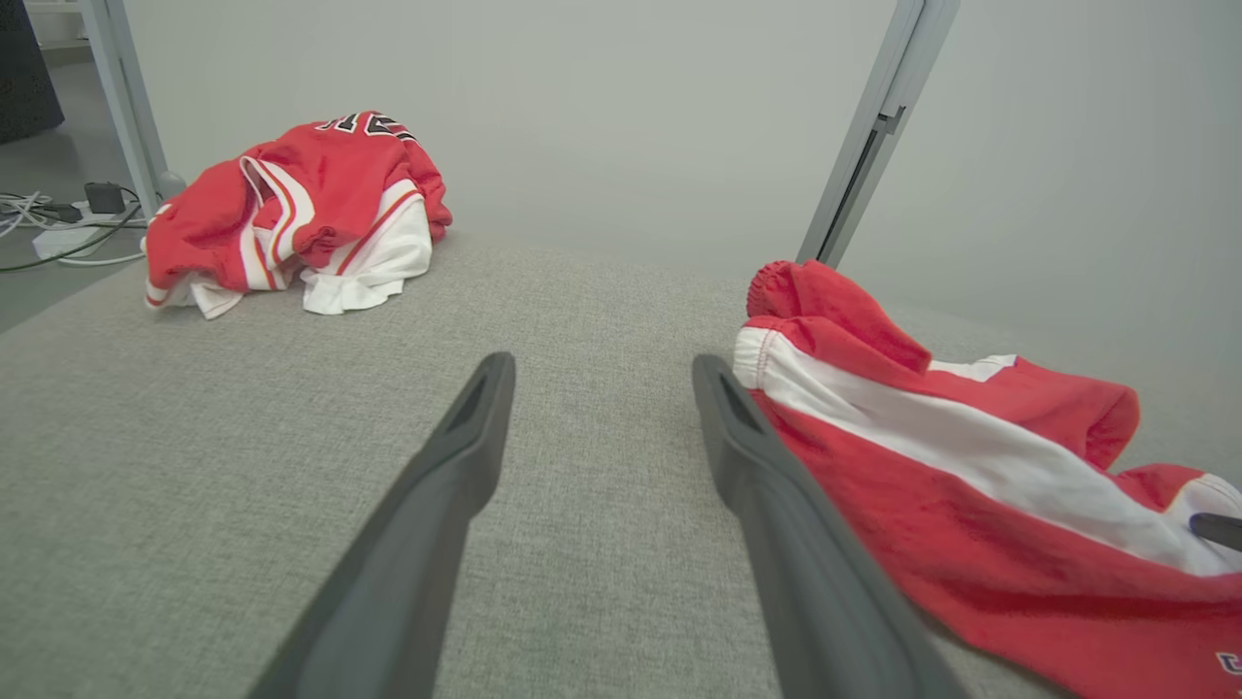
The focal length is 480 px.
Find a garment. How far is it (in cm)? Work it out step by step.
Location: (321, 205)
Opposite edges: (148, 257), (443, 192)
Apparent span = sqrt((443 - 148)^2 + (257 - 192)^2) = 302 px
Real span ≈ 18.2 cm
Depth = focal length * real span / apparent span = 480 * 18.2 / 302 = 28.9 cm
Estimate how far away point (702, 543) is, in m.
0.181
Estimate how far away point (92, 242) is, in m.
0.915
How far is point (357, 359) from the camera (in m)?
0.239
